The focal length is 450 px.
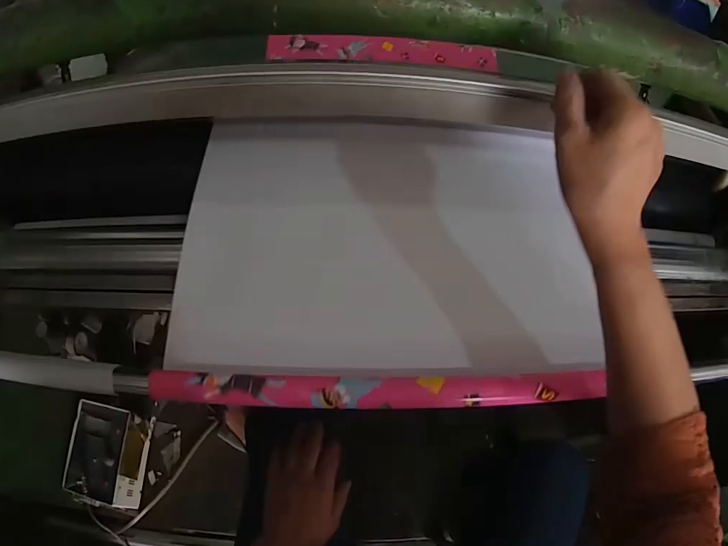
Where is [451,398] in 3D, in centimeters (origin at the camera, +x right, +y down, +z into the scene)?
(7.2, 10.4, 35.5)

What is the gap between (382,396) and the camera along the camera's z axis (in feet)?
1.16

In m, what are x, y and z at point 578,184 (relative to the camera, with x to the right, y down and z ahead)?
(0.128, -0.054, 0.241)

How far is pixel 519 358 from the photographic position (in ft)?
1.33

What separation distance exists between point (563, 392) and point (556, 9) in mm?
331

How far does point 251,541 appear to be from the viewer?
1.338 feet

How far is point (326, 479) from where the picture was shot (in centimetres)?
43.9

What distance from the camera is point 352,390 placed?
0.35 m

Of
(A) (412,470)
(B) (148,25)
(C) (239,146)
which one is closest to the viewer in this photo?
(B) (148,25)

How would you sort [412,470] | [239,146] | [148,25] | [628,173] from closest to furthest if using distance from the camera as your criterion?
1. [628,173]
2. [148,25]
3. [239,146]
4. [412,470]

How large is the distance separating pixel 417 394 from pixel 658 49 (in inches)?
15.20

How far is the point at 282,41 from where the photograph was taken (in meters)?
0.80

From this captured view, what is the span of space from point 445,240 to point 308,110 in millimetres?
207

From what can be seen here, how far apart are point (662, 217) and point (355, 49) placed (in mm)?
641

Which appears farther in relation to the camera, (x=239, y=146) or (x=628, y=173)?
(x=239, y=146)

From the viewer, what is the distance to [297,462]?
0.46 meters

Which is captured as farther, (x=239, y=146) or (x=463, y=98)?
(x=239, y=146)

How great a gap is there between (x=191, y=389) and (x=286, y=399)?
0.08 meters

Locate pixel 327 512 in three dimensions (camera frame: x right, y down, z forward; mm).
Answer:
(-41, 258, 430)

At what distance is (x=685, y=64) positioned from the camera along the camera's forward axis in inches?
12.22

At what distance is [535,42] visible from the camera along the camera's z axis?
31.7 cm

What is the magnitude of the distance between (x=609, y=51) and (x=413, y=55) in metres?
0.57
